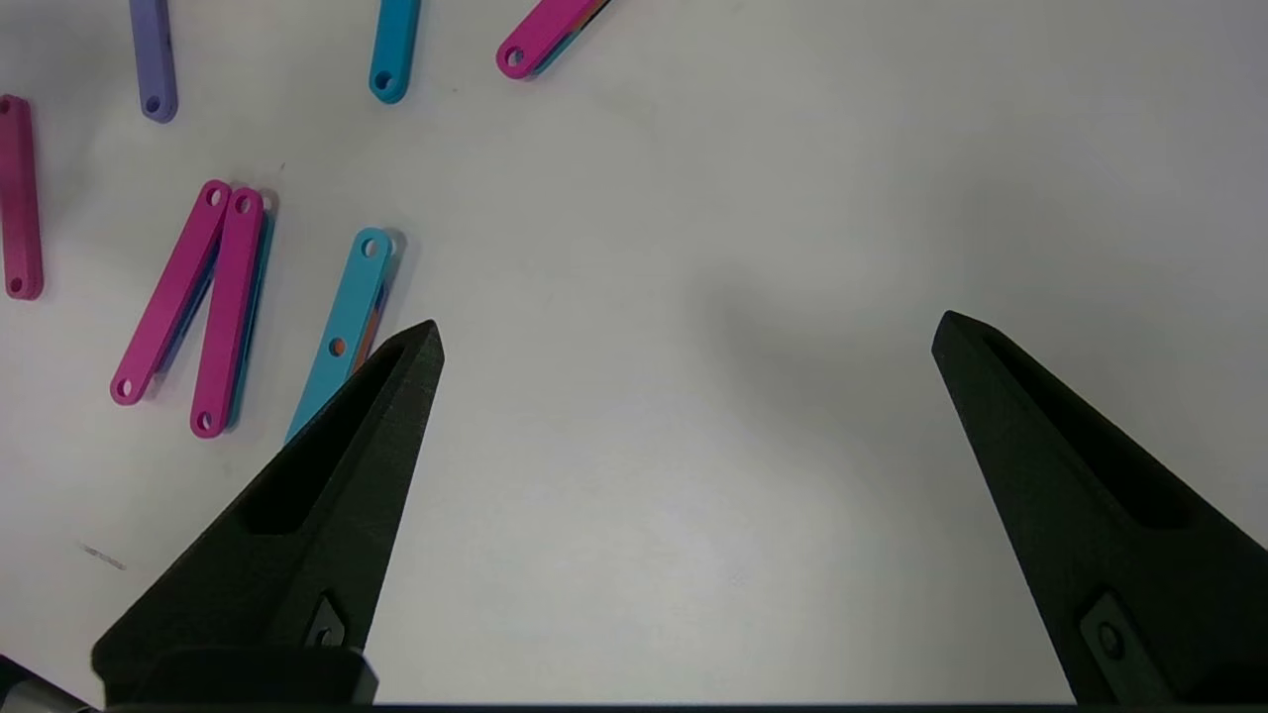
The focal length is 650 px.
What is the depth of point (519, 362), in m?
0.294
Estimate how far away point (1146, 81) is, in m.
0.243
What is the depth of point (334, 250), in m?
0.326
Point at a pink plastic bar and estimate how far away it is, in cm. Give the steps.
Location: (240, 241)
Edges: (206, 438), (249, 188)
Size in pixels = sqrt((249 - 206)**2 + (438 - 188)**2) = 254 px
True size ~ 12.9 cm
Depth = focal length * true size / size in pixels = 650 * 12.9 / 254 = 33.0 cm
